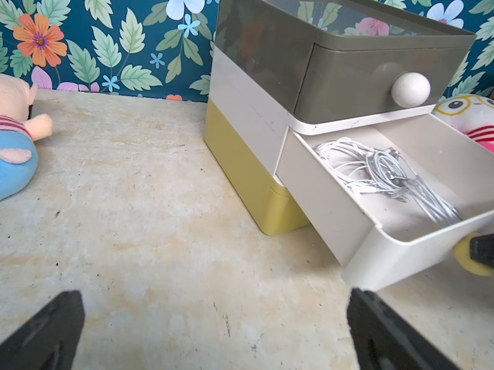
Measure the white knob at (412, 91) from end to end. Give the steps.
Actual span ≈ 2.9 cm
Edges: (398, 77), (423, 102)
Span in pixels = sqrt((423 - 398)^2 + (102 - 77)^2) = 35 px
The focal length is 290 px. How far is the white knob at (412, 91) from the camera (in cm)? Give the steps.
Distance = focal length * actual span / span in pixels = 290 * 2.9 / 35 = 24.0 cm
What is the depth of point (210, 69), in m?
0.56
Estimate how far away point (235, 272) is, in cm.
29.2
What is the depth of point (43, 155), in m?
0.39
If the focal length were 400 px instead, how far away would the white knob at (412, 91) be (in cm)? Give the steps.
Distance = focal length * actual span / span in pixels = 400 * 2.9 / 35 = 33.1 cm
